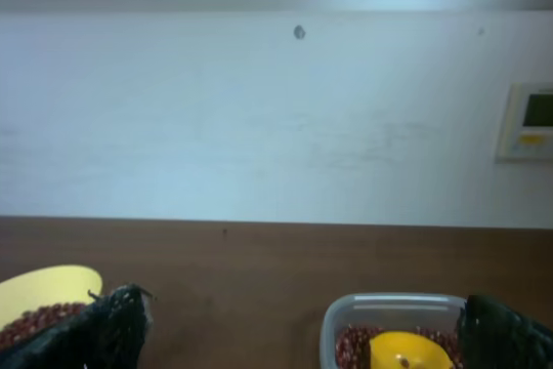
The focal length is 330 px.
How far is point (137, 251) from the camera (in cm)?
54.5
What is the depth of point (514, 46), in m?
0.513
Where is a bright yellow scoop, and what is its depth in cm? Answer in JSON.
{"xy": [403, 350], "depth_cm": 31.1}
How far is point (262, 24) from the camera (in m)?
0.516
